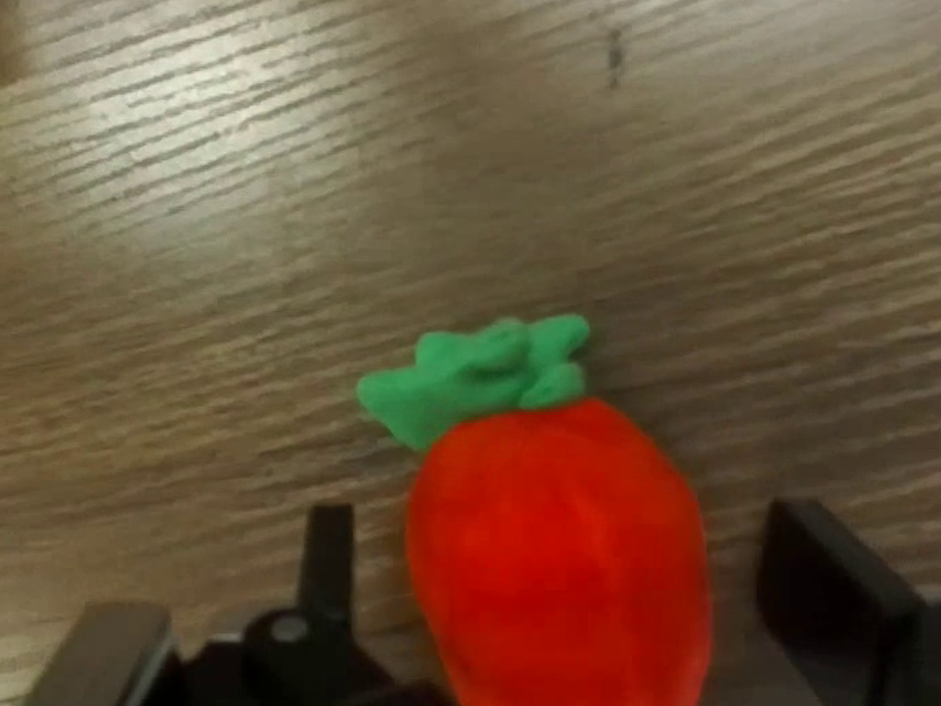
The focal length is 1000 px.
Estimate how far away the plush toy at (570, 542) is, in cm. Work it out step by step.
Actual size ≈ 4.7 cm
Edges: (413, 588), (698, 506)
Size in pixels = √((698 − 413)² + (588 − 506)²) = 297 px
Distance = focal length × actual size ÷ size in pixels = 1000 × 4.7 ÷ 297 = 15.8 cm
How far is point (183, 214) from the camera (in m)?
0.193
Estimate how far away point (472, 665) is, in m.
0.155
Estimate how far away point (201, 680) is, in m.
0.123
